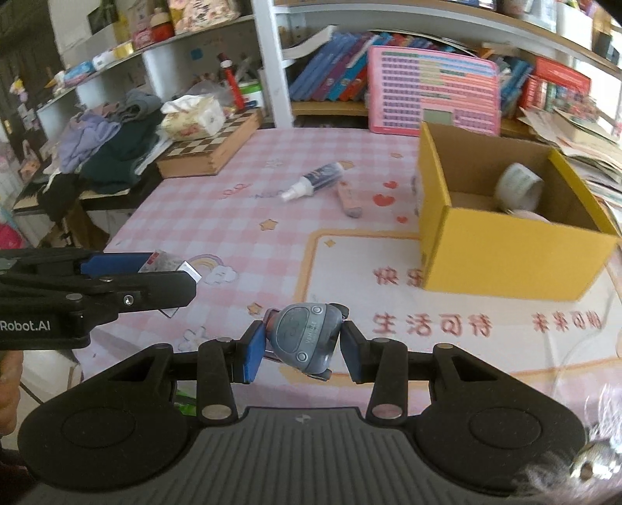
### Now determine: the small grey-blue toy car @ column 301, row 338 or the surface at column 390, row 364, which is farther from the camera? Reply in plain English.
Ranking the small grey-blue toy car @ column 301, row 338 and the surface at column 390, row 364 by depth, the farther comes out as the small grey-blue toy car @ column 301, row 338.

### For this photo, is the surface at column 404, row 340 or the pink keyboard toy @ column 434, row 95 closer to the camera? Reply in plain English.
Comparing the surface at column 404, row 340 and the pink keyboard toy @ column 434, row 95, the smaller distance from the camera belongs to the surface at column 404, row 340.

### From where the camera sits, does the tape roll @ column 519, row 187 lie nearer than the wooden chessboard box @ column 212, row 148?
yes

### I'd like the distance from the camera to the pink eraser-like stick @ column 350, row 200. Reply in plain English.
Judging by eye, the pink eraser-like stick @ column 350, row 200 is 40.9 centimeters from the camera.

### Measured from the camera, is the tissue pack @ column 194, row 119 farther than the spray bottle @ column 313, row 183?
yes

### Which is at a greater distance from the camera, the surface at column 354, row 105 or the yellow cardboard box @ column 502, row 253? Reply in plain English.
For the surface at column 354, row 105 versus the yellow cardboard box @ column 502, row 253, the deeper object is the surface at column 354, row 105.

